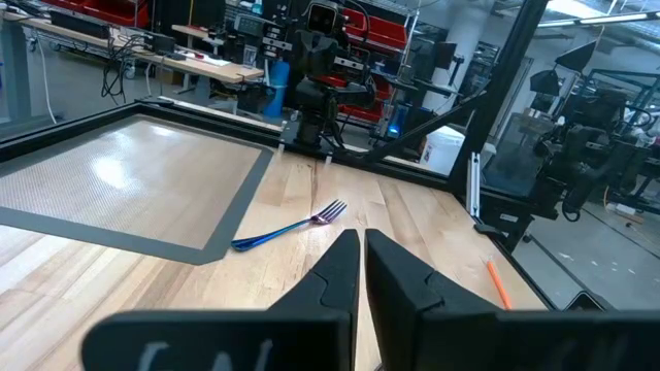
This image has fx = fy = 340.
Input: how far between the fork at (289,229) and the point at (539,186)
Output: About 63.7 cm.
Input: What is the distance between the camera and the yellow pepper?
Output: Yellow pepper not visible.
Input: How far does the point at (252,254) sit from the point at (617,158)?
Output: About 70.4 cm.
